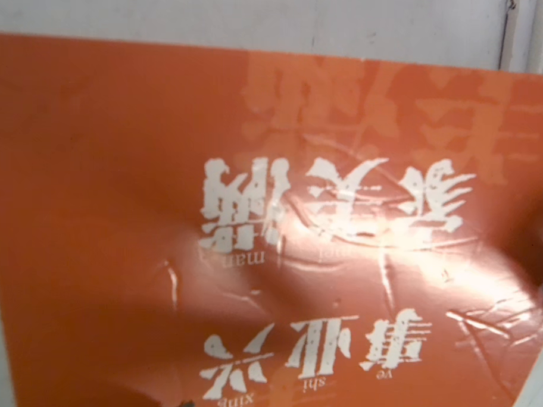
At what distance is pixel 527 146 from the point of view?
9.4 cm

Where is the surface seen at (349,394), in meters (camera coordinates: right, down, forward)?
(0.022, 0.051, 0.114)

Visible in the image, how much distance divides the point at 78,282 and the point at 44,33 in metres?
0.041

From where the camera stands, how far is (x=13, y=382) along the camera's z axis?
0.232ft

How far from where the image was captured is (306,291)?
0.307 feet

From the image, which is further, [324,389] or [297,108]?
[324,389]

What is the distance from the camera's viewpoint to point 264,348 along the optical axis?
9.6cm

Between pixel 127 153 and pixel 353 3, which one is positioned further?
pixel 353 3

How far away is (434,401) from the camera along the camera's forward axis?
12.9cm

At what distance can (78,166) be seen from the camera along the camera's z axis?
6.6 cm

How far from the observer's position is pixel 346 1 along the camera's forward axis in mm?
109

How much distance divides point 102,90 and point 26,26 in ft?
0.050

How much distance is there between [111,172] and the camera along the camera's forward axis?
69mm

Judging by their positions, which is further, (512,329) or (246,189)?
(512,329)

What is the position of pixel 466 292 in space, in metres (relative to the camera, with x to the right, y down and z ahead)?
(0.053, 0.023, 0.110)

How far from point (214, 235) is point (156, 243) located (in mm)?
12

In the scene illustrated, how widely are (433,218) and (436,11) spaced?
7.9cm

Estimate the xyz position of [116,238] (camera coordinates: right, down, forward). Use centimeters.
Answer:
(-2.8, 0.6, 7.2)

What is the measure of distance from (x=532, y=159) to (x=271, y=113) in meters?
0.066

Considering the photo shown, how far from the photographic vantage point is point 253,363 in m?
0.096
